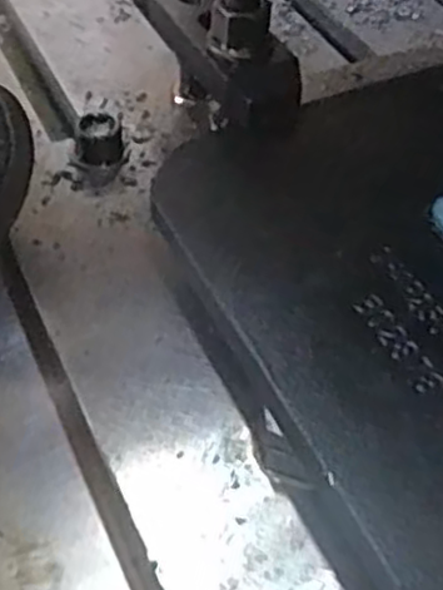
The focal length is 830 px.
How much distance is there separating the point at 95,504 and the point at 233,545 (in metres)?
0.07

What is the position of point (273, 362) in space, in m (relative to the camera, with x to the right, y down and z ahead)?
(0.018, 0.023, 0.288)

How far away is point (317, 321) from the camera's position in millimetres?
302

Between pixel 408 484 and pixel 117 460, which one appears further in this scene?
pixel 117 460

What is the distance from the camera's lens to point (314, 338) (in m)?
0.30

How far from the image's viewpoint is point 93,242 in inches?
14.68

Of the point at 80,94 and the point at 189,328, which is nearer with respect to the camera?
the point at 189,328

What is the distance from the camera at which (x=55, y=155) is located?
407mm

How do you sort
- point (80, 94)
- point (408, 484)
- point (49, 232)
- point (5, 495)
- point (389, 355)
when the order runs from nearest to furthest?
point (408, 484), point (389, 355), point (5, 495), point (49, 232), point (80, 94)

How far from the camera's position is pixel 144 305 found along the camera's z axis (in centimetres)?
35.3

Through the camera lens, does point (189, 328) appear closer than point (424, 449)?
No

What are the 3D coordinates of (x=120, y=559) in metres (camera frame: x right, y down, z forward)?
(-0.037, 0.096, 0.313)

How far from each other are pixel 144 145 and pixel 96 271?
0.09m

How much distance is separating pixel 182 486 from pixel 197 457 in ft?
0.04

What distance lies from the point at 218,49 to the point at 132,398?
161 millimetres

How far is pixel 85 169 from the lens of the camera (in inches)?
15.85

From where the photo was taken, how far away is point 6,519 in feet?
1.05

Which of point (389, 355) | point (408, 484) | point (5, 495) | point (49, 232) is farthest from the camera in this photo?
point (49, 232)

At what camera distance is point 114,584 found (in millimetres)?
307

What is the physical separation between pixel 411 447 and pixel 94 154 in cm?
21.5

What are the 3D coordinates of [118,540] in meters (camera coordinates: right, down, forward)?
(-0.039, 0.091, 0.318)

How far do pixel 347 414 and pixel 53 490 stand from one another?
124 millimetres

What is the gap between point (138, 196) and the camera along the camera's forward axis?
39.5cm
